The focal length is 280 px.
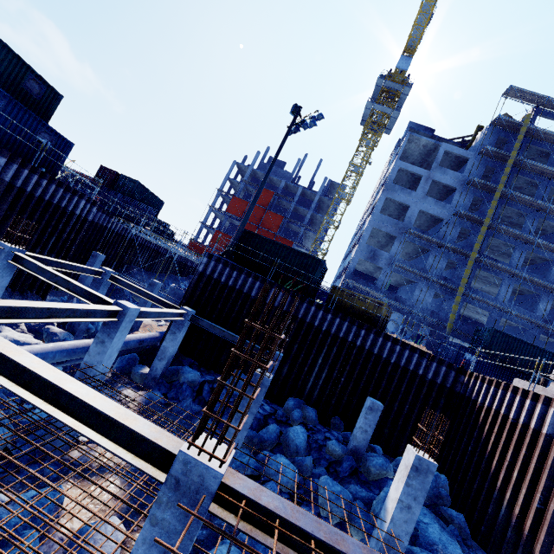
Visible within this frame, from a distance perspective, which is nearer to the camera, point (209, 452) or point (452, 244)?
point (209, 452)

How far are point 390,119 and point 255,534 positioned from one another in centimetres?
5537

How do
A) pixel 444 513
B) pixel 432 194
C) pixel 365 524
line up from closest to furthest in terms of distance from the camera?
pixel 365 524, pixel 444 513, pixel 432 194

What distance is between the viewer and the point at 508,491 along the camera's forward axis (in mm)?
9672

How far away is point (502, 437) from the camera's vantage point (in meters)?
11.0

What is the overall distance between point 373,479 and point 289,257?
11813 millimetres

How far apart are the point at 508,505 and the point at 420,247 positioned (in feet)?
90.0

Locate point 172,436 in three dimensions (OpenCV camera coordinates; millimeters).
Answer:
(-1410, 2159, 3744)

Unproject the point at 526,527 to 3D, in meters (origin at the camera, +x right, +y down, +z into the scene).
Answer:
(7.78, 7.80, 8.62)

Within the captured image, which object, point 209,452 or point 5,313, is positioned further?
point 5,313

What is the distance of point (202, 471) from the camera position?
3.26m

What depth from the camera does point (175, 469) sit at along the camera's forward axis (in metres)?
3.29

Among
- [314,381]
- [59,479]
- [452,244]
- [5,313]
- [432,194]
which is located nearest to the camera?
[5,313]

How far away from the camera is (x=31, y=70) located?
52.2ft

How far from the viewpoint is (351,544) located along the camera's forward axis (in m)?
3.30

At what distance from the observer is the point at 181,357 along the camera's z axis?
15.7 meters

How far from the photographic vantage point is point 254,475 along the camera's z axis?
10484 millimetres

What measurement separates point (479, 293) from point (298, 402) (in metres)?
26.3

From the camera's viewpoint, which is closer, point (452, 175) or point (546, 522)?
point (546, 522)

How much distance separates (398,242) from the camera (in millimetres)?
31516

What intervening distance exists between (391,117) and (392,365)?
45.2m

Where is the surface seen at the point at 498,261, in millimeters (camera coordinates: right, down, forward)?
(24165, -1655, 30266)

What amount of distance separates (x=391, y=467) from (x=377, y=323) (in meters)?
7.05
